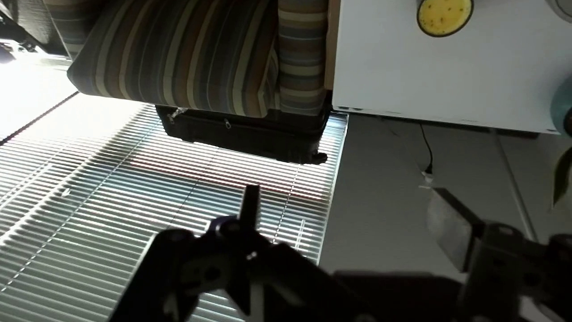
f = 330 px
In this image, the depth of the spot at pixel (192, 214) is roughly 4.1 feet.
From the viewpoint of this photo, the spot at pixel (22, 181) is 4.3 feet away.
Along the camera's viewing axis, the spot at pixel (173, 117) is 4.5 feet out.
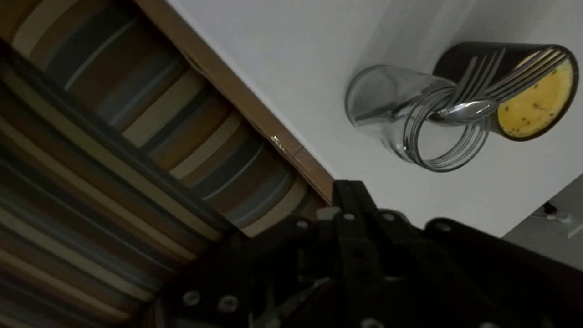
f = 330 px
In this image, the depth of the spot at pixel (28, 120) is roughly 1.8 feet.
From the viewpoint of this photo, the spot at pixel (64, 276) is 2.2 feet away.
Along the camera's viewing axis, the spot at pixel (178, 136) is 1.4 feet out.
